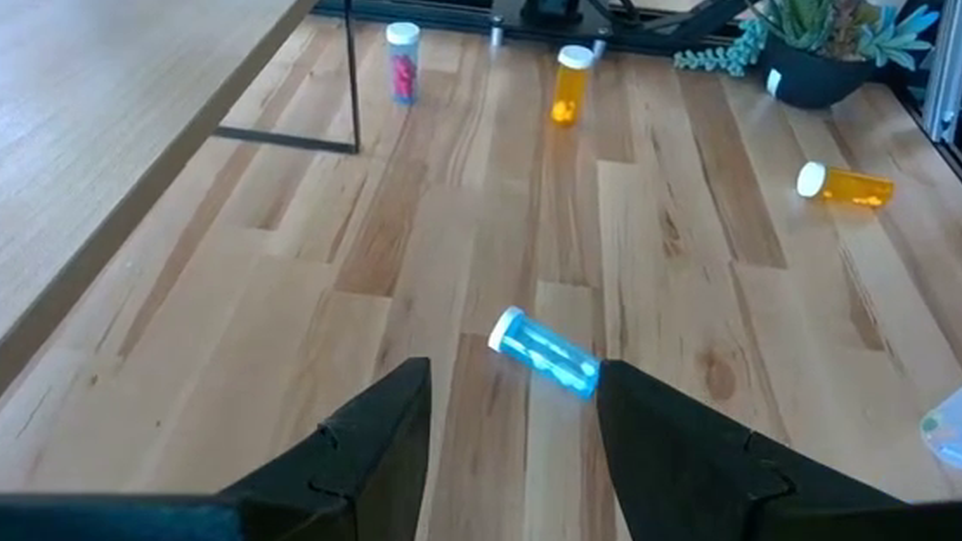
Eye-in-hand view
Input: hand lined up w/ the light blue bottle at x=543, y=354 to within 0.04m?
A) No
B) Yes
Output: A
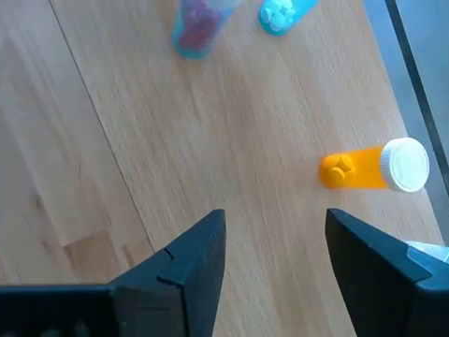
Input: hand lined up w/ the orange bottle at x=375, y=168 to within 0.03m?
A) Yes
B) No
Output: B
